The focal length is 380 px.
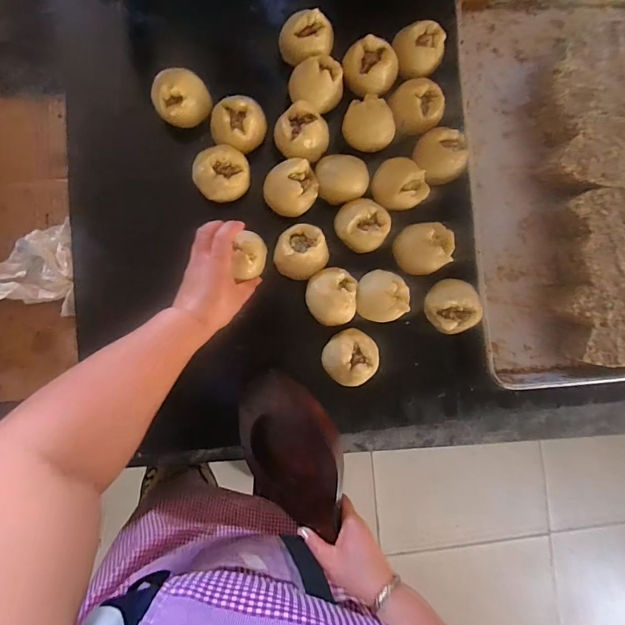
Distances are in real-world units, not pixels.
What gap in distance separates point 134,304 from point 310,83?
1.348ft

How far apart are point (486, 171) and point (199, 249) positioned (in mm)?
466

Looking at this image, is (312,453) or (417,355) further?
(417,355)

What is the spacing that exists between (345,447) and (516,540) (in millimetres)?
1221

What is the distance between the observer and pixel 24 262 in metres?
0.48

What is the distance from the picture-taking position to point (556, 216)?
2.015 feet

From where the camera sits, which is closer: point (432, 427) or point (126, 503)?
point (432, 427)

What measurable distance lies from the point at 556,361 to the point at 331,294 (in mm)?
378

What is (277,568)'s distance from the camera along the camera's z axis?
423 millimetres

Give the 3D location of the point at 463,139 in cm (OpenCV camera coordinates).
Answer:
(21.4, -25.0, 55.0)

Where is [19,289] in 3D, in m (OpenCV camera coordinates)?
(-0.384, -0.031, 0.472)

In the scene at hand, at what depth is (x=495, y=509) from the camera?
1.44m

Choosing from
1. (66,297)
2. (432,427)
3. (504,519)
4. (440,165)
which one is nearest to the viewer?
(66,297)

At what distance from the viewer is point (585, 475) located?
5.555ft

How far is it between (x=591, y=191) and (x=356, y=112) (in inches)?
14.42

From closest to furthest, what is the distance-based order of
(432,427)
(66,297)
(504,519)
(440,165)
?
(66,297), (440,165), (432,427), (504,519)

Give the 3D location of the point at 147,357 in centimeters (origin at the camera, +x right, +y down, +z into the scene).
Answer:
(-16.5, 4.3, 37.2)

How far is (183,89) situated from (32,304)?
1.167ft

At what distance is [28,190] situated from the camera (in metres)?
0.51

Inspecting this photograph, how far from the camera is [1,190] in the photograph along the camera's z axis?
0.50 m

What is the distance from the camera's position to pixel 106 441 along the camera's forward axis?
0.32m

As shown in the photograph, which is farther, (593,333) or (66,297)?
(593,333)

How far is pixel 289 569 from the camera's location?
1.400 feet
